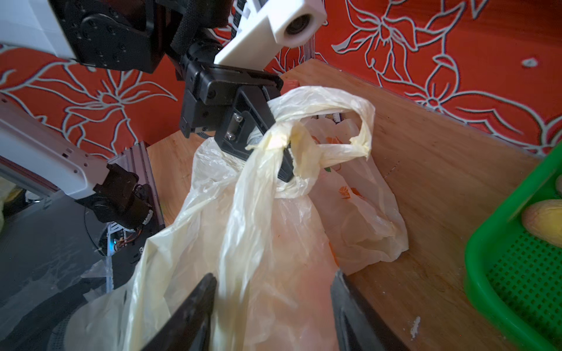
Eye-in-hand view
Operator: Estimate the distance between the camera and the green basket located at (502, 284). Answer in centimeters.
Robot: 28.6 cm.
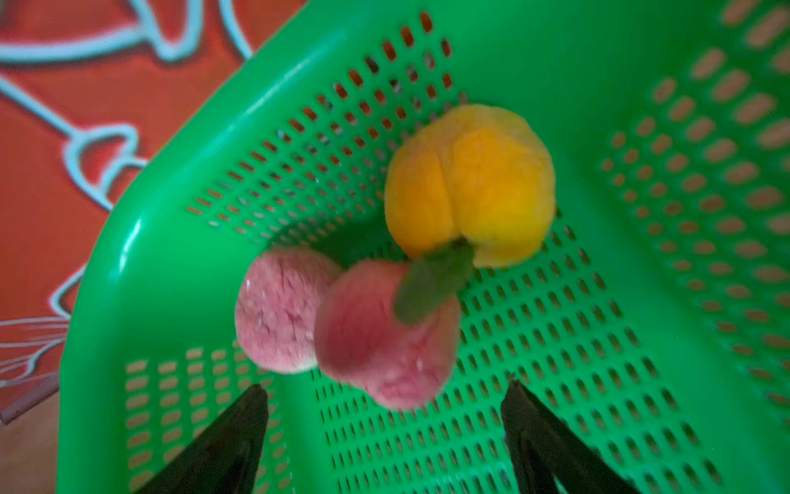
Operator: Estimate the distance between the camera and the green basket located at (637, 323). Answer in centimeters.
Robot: 11.4 cm.
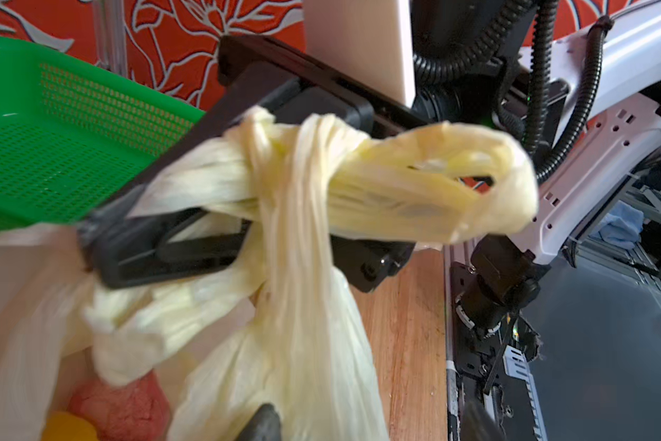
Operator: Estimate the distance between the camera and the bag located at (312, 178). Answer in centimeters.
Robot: 9.1 cm.
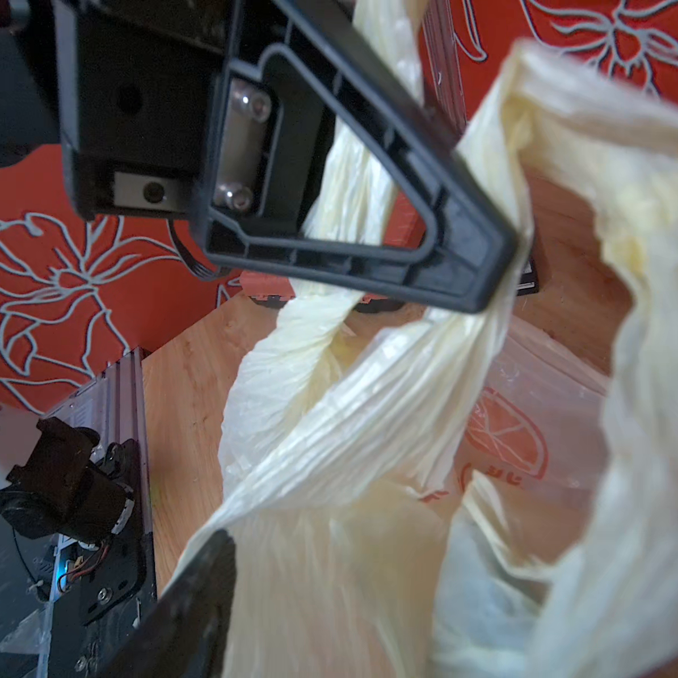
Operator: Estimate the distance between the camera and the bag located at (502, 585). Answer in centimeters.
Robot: 7.1 cm.
